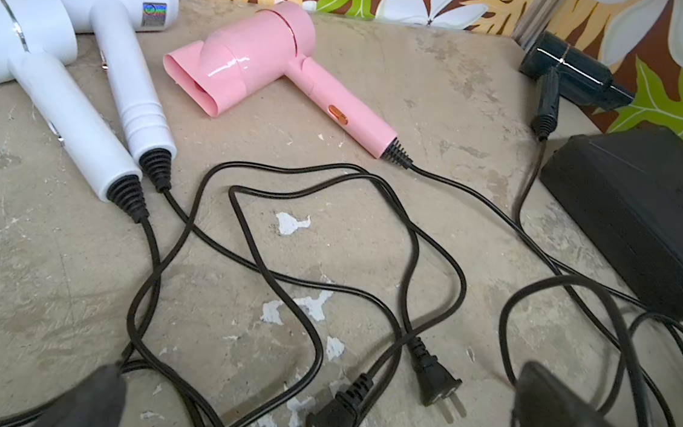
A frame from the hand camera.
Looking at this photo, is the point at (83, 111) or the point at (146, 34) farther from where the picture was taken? The point at (146, 34).
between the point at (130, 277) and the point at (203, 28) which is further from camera The point at (203, 28).
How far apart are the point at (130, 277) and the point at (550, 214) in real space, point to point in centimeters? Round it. 43 cm.
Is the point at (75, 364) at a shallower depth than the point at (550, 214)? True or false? True.
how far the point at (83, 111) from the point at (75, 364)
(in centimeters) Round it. 16 cm.
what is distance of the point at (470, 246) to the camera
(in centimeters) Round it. 40 cm.
